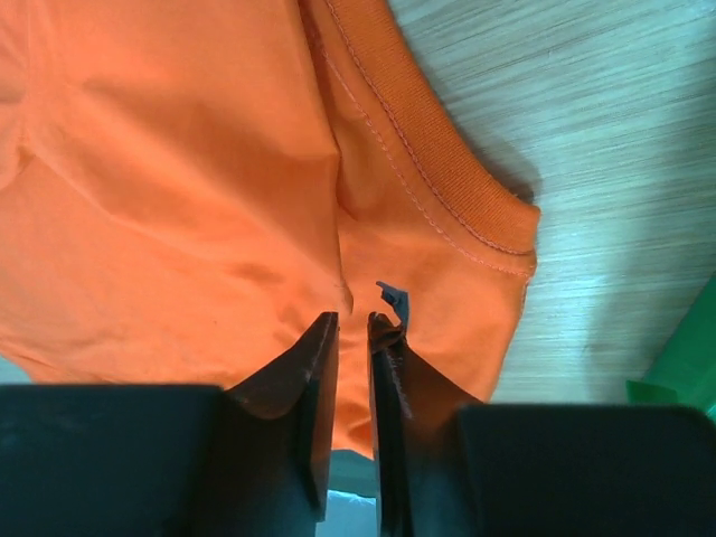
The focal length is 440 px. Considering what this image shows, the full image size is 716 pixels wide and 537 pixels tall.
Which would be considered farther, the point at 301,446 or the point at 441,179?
the point at 441,179

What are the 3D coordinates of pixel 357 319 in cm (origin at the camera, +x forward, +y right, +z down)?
(24.1, -0.1, 2.8)

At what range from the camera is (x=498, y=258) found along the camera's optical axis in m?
0.17

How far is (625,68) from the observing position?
0.13m

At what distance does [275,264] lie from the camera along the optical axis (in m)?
0.23

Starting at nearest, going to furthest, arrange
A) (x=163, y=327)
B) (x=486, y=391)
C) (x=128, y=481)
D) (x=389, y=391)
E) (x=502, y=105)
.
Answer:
(x=128, y=481), (x=389, y=391), (x=502, y=105), (x=486, y=391), (x=163, y=327)

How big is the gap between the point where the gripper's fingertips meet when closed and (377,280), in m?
0.07

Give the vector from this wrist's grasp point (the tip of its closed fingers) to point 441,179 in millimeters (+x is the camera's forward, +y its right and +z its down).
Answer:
(10, 32, -50)

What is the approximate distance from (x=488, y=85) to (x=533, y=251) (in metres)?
0.06

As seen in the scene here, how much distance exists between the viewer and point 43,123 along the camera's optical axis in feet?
0.66

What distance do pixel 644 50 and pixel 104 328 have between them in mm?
409

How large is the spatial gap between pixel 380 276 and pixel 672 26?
13.9 cm

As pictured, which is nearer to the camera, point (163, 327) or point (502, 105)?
point (502, 105)

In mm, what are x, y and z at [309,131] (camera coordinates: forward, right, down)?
(159, -18, -50)

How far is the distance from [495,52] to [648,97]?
4.9 cm

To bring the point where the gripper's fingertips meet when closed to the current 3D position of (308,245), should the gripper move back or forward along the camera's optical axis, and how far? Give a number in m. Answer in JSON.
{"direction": "forward", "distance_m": 0.024}

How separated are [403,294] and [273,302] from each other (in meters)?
0.09

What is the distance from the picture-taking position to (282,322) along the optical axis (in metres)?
0.28

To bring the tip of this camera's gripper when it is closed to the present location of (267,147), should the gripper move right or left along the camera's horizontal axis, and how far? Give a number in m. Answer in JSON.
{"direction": "left", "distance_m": 0.032}

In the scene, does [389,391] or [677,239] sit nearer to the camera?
[389,391]

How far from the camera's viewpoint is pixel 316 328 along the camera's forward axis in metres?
0.12

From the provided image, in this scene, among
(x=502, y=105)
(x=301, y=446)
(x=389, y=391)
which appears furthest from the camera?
(x=502, y=105)

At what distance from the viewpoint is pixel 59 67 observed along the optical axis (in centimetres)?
17.6

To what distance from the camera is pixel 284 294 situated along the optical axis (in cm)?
25.0

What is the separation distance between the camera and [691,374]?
158mm

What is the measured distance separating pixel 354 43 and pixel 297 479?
0.430 ft

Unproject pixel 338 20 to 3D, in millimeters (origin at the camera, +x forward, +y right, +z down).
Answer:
(138, -7, -78)
